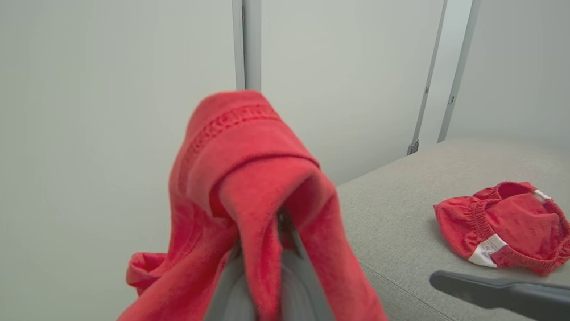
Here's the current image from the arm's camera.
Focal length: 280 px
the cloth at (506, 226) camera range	39.0 cm
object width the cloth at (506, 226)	16.6 cm
